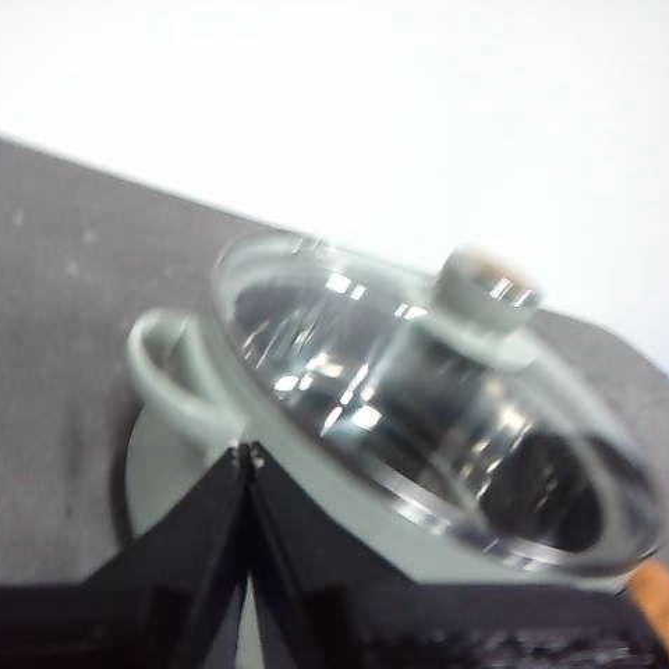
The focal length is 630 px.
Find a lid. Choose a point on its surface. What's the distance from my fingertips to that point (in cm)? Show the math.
Where the fingertips would meet: pixel (245, 463), depth ≈ 13.3 cm
Lid: pixel (501, 466), depth ≈ 38.7 cm
Forward = object depth - fingertip depth = 38.7 - 13.3 = 25.4 cm
Right of the fingertips ≈ 15.5 cm
Down from the fingertips ≈ 5.3 cm
Total distance = sqrt(forward^2 + right^2 + down^2) = sqrt(25.4^2 + 15.5^2 + 5.3^2) = 30.2 cm
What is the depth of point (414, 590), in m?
0.057
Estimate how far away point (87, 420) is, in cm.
38.6
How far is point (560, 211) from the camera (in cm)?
97.7
